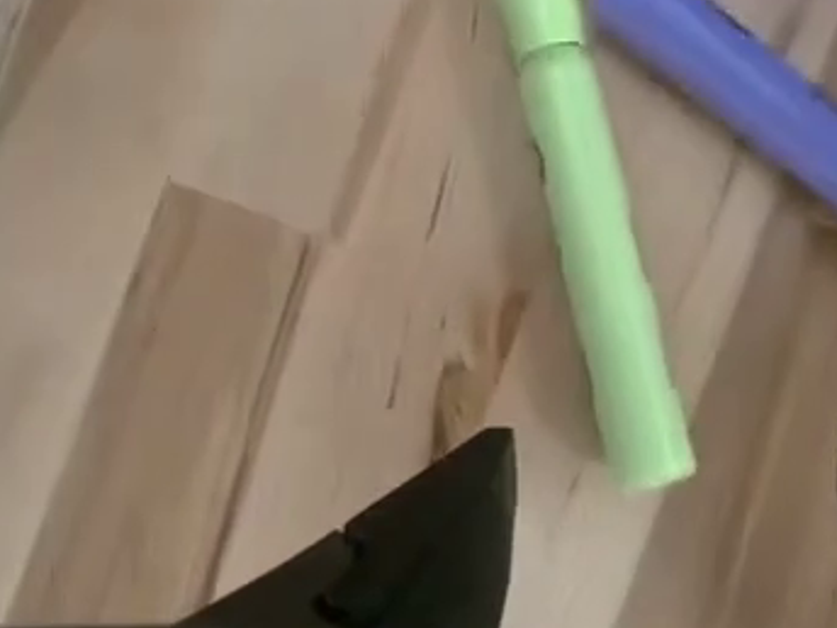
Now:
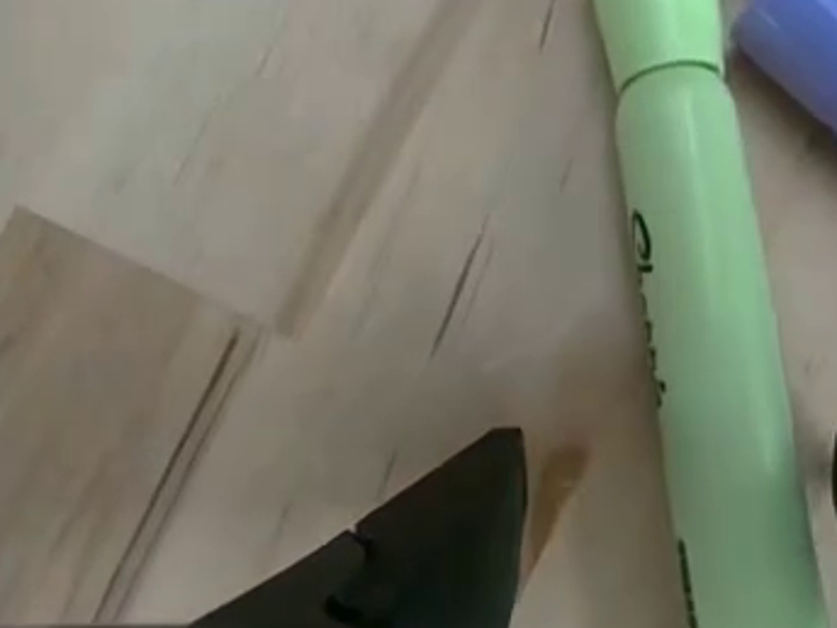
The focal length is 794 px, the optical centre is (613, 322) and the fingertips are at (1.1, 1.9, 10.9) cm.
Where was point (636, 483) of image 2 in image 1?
[558, 312]
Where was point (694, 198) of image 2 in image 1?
[569, 141]
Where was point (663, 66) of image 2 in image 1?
[541, 48]
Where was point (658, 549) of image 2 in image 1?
[573, 354]
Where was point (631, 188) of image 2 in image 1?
[533, 133]
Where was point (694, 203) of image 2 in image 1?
[569, 145]
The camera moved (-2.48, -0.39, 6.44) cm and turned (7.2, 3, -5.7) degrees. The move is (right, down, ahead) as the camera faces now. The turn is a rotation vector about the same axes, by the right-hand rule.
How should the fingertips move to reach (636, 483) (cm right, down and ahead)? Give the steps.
Same point in image 1: (558, 312)
Lens distortion: small
Corrected for the turn = (558, 312) rotated by (-7.2, -3, 5.7) degrees = (512, 405)
Parallax in x = 512 - 636 = -124 px
Pixels from centre = 512 - 613 = -101 px
Depth = (focal length * move right - pixels from centre * move ahead) / parallax = (794 * (-2.48) - (-101) * 6.44) / (-124) = (-1969.12 - (-650.44)) / (-124) = -1318.68 / (-124) = 10.6 cm
Right of the camera = (x - centre x) * depth / focal length = (636 - 613) * 10.6 / 794 = 0.3 cm
Down from the camera = (y - centre y) * depth / focal length = (483 - 322) * 10.6 / 794 = 2.1 cm
From the fingertips = (right, down, depth) - fingertips = (0.3, 2.1, 10.6) - (1.1, 1.9, 10.9) = (-0.8, 0.2, -0.3) cm
Between the fingers? yes
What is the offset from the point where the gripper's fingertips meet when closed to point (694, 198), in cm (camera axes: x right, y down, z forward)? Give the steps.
Same point in image 1: (569, 141)
Lens distortion: small
Corrected for the turn = (569, 141) rotated by (-7.2, -3, 5.7) degrees = (542, 238)
Parallax in x = 542 - 694 = -152 px
Pixels from centre = 542 - 613 = -71 px
Depth = (focal length * move right - pixels from centre * move ahead) / parallax = (794 * (-2.48) - (-71) * 6.44) / (-152) = (-1969.12 - (-457.24)) / (-152) = -1511.88 / (-152) = 9.9 cm
Right of the camera = (x - centre x) * depth / focal length = (694 - 613) * 9.9 / 794 = 1.0 cm
Down from the camera = (y - centre y) * depth / focal length = (198 - 322) * 9.9 / 794 = -1.5 cm
From the fingertips = (right, down, depth) - fingertips = (1.0, -1.5, 9.9) - (1.1, 1.9, 10.9) = (-0.1, -3.4, -1.0) cm
Between the fingers? no
